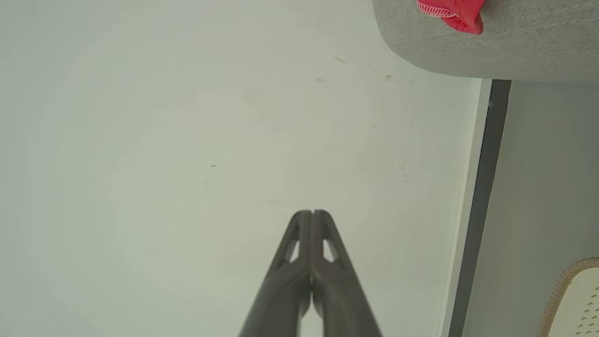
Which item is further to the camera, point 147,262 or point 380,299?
point 380,299

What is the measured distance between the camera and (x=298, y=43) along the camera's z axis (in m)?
0.59

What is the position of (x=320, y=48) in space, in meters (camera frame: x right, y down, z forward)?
(0.037, -0.206, 0.598)

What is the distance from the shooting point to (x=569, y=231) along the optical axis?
1.725ft

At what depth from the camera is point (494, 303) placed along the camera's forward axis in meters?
0.72

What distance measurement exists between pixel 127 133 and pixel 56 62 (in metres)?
0.14

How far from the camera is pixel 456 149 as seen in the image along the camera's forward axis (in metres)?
0.68

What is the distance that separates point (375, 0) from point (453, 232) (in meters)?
0.56

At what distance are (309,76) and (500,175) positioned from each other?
0.46m

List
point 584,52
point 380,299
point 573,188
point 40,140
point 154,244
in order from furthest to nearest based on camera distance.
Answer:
point 380,299 > point 154,244 > point 40,140 > point 573,188 > point 584,52

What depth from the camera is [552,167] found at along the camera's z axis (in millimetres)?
563

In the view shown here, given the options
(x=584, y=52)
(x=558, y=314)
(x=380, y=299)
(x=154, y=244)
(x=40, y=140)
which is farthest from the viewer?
(x=380, y=299)

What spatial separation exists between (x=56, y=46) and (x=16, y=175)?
0.24 meters

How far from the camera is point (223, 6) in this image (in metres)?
0.57

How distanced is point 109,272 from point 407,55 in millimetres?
698

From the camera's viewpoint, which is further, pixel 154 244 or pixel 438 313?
pixel 438 313

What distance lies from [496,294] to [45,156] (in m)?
0.97

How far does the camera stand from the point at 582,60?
18.9cm

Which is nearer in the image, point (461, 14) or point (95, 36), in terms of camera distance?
point (461, 14)

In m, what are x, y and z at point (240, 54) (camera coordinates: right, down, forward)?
(-0.099, -0.190, 0.591)

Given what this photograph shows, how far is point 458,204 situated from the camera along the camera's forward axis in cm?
72.7

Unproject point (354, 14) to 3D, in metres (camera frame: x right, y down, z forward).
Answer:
(0.092, -0.259, 0.586)

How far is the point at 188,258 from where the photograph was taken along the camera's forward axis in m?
0.70
